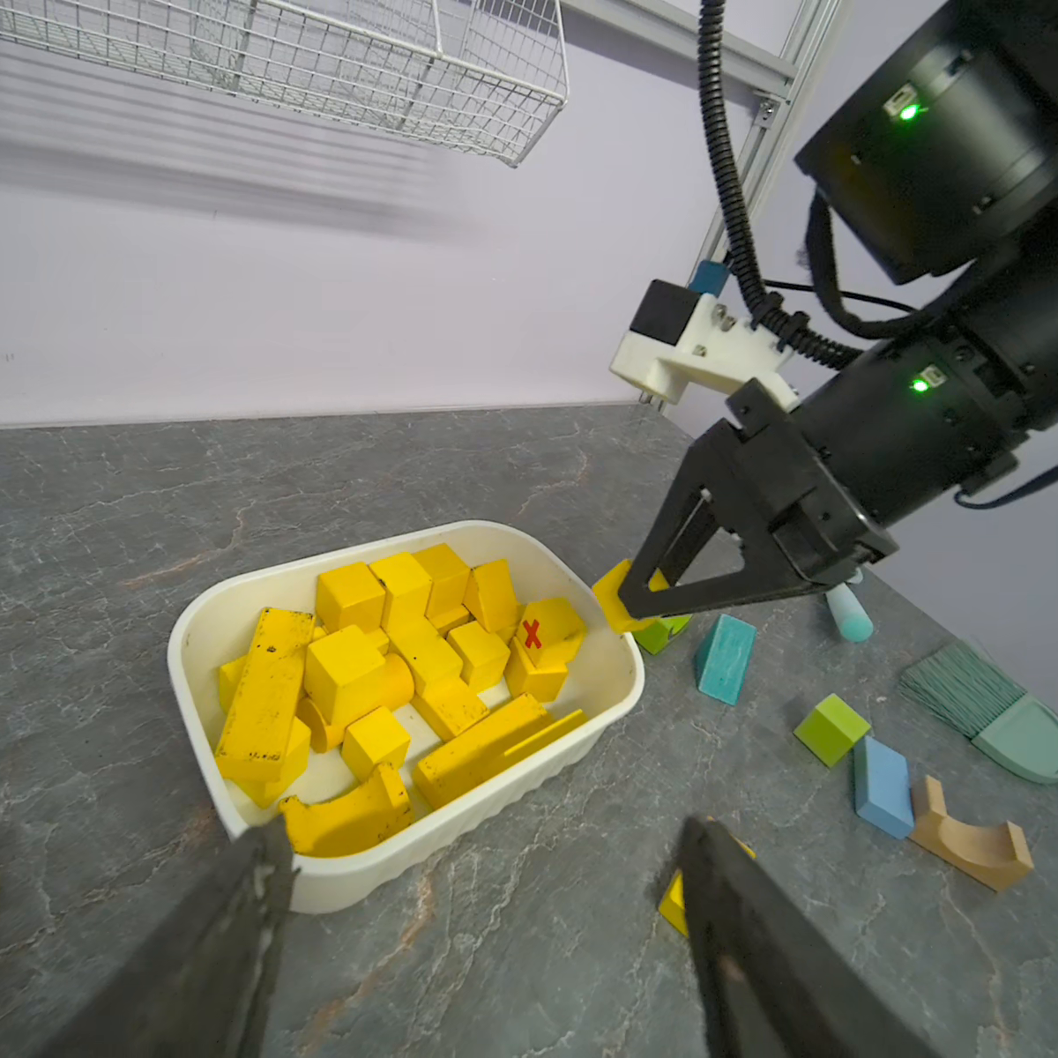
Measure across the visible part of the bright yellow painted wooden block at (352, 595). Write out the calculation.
Actual size ≈ 4.0 cm
Opposite edges: (317, 597), (386, 595)
Apparent size = √((386 − 317)² + (597 − 595)²) = 69 px
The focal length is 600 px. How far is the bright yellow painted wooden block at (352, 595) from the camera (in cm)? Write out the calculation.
Depth = focal length × actual size ÷ apparent size = 600 × 4.0 ÷ 69 = 34.8 cm
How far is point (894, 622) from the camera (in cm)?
58.5
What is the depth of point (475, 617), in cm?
39.0
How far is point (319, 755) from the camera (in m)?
0.329
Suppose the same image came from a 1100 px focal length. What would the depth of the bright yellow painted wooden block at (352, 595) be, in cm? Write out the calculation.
Depth = focal length × actual size ÷ apparent size = 1100 × 4.0 ÷ 69 = 63.8 cm
